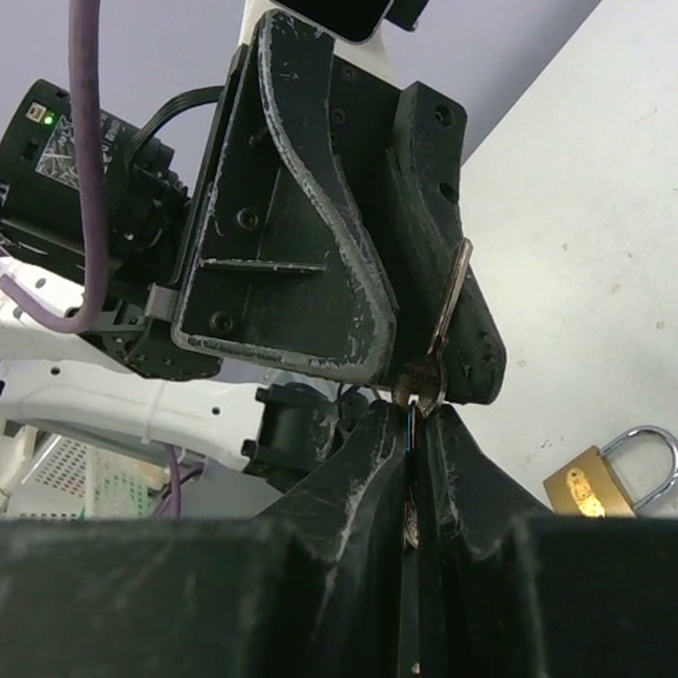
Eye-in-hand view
Q1. If a strip of tape covers one side edge of the picture far enough to hide the padlock at (584, 488) but not the key at (421, 375), which edge is it on: left or right?
A1. Right

Q2. Suppose a lens blur is added that grows stronger with distance from the camera. Which of the padlock at (584, 488) or the key at (421, 375) would be more blurred?
A2. The padlock

Q3. If the key at (421, 375) and the padlock at (584, 488) traded places in a tray, with the key at (421, 375) moving to where the padlock at (584, 488) is, which way in the image would the key at (421, 375) move, right or left?
A3. Right

Q4. Which fits the blank to make this false, farther from or closer to: 'the padlock at (584, 488) is ___ the camera than the key at (421, 375)'?
A4. Closer to

